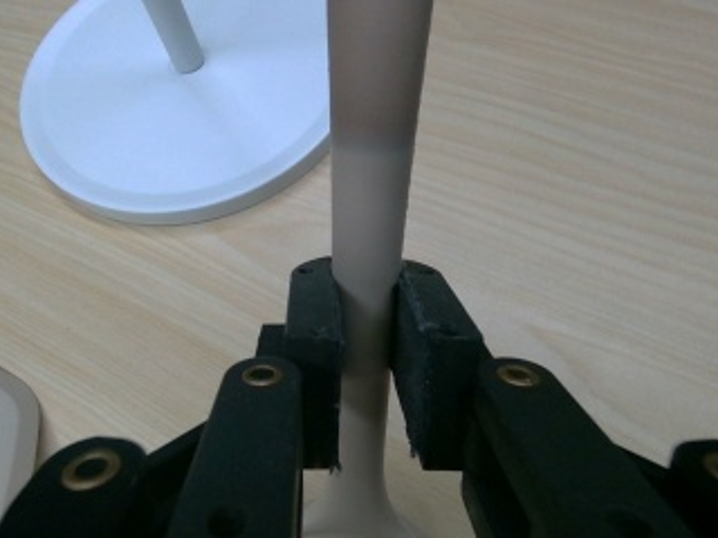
[request] Camera-to-handle seen at x=378, y=146 range (centimeters)?
[reply] about 7 cm
[request] Based on this photo, what's the distance between the handle seen at x=378, y=146 and pixel x=557, y=384 (centimeters)?
[reply] about 4 cm
[request] Estimate the extra distance from the camera to pixel x=591, y=59 compared with pixel x=557, y=384. I need it in centimeters.
[reply] about 21 cm
[request] Okay, pixel x=182, y=97 versus pixel x=593, y=377: which one's closer to the camera?
[reply] pixel x=593, y=377
